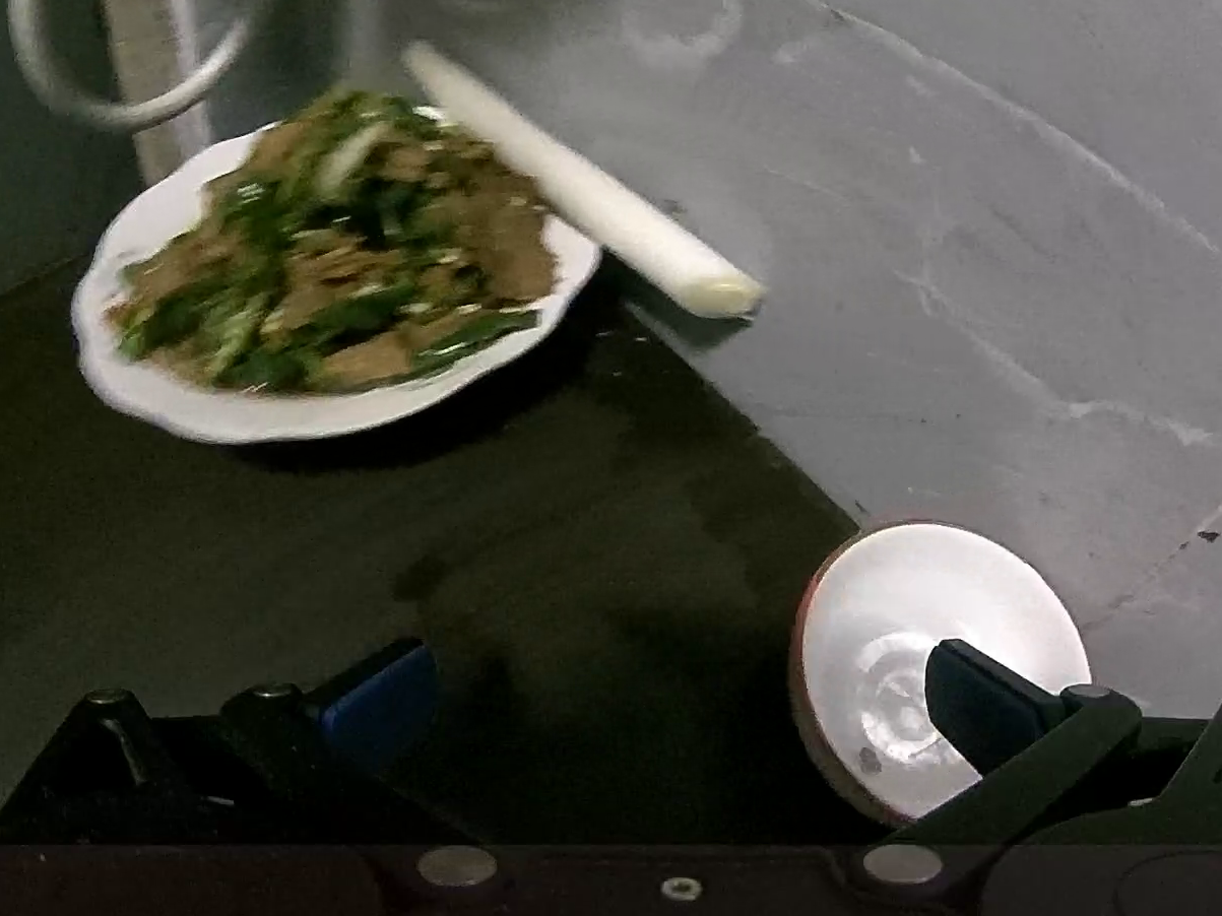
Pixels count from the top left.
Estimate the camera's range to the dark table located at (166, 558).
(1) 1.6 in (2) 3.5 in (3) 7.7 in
(3)
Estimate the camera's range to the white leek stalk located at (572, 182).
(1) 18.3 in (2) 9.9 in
(2)
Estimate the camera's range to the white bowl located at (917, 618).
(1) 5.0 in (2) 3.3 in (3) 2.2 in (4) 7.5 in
(4)
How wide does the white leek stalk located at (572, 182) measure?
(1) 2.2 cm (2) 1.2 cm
(1)
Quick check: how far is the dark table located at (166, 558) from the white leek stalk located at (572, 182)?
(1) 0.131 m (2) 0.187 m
(2)
